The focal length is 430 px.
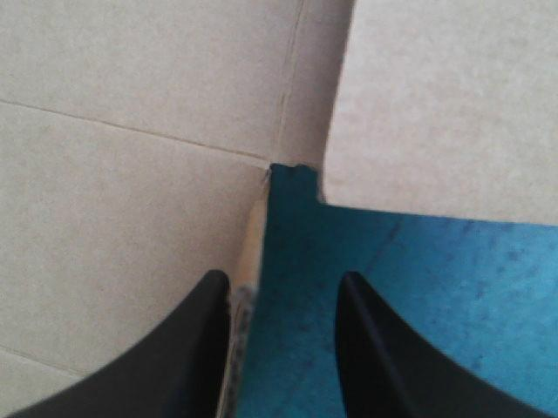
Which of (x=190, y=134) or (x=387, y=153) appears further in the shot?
(x=190, y=134)

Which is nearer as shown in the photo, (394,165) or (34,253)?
(394,165)

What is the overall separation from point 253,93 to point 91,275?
94 millimetres

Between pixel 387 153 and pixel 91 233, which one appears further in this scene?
pixel 91 233

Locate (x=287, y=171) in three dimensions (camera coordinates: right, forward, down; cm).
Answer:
(0.3, 14.9, -0.6)

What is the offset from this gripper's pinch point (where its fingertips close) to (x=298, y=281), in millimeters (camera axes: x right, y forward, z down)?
(6, 31, 1)

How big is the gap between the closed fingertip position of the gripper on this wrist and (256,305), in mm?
38

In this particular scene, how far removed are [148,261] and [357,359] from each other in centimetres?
9.5

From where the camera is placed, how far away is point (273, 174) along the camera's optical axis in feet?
0.49

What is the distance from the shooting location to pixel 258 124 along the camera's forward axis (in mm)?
148

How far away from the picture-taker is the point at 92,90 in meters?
0.16

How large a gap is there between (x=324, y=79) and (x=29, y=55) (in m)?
0.11

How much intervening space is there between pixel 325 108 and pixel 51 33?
0.334ft

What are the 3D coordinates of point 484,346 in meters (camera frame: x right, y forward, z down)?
(0.070, 0.147, 0.053)

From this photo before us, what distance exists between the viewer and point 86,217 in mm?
164

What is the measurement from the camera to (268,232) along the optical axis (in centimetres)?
15.3

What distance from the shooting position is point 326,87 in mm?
142

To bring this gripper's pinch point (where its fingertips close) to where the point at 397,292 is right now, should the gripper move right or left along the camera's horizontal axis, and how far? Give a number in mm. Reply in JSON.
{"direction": "right", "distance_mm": 40}

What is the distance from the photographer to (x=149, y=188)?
6.21 inches

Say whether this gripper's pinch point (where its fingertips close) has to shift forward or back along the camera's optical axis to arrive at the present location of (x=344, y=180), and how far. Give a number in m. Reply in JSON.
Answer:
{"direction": "back", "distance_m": 0.026}

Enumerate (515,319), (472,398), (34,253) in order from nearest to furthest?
(472,398) → (515,319) → (34,253)

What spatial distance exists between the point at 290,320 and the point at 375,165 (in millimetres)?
82

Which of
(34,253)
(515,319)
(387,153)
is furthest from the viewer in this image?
(34,253)

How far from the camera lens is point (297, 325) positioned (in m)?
0.16

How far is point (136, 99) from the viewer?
15.4 centimetres

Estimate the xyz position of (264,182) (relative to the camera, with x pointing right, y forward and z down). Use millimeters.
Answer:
(-5, 149, -2)

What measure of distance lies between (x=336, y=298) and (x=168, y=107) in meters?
0.09
